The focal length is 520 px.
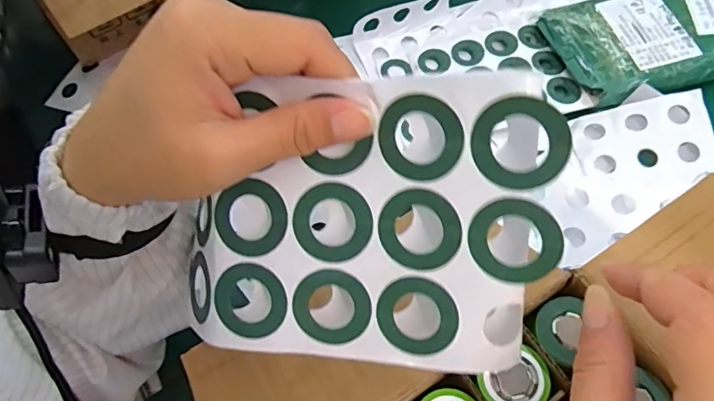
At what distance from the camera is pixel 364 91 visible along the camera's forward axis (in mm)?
184

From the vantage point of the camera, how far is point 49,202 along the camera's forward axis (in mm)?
207

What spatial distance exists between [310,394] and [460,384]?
6.9 centimetres

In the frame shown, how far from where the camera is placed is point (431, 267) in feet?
0.639

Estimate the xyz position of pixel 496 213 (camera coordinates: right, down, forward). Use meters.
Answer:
(0.048, 0.004, 0.179)

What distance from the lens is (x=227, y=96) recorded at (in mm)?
180

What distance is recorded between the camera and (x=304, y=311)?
209mm

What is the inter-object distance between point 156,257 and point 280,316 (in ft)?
0.317

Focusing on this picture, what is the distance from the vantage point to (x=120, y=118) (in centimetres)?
17.9

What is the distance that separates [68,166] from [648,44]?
19.30 inches

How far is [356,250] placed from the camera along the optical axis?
7.96 inches

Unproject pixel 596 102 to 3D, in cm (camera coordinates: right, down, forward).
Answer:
(21.7, -8.9, 47.0)

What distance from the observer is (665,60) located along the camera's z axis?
469 millimetres

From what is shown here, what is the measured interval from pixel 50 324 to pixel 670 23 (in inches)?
22.13

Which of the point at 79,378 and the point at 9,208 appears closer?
the point at 9,208

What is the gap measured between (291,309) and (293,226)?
3.4 centimetres

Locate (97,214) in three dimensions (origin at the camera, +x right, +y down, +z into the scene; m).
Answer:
(-0.104, 0.006, 0.207)

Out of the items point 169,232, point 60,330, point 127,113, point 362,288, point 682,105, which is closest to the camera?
point 127,113

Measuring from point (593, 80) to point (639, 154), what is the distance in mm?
79

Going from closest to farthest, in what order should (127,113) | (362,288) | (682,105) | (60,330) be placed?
(127,113) < (362,288) < (60,330) < (682,105)

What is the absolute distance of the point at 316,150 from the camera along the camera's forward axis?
0.641 feet

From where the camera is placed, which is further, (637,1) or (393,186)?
(637,1)

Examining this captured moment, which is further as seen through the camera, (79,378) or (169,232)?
(79,378)
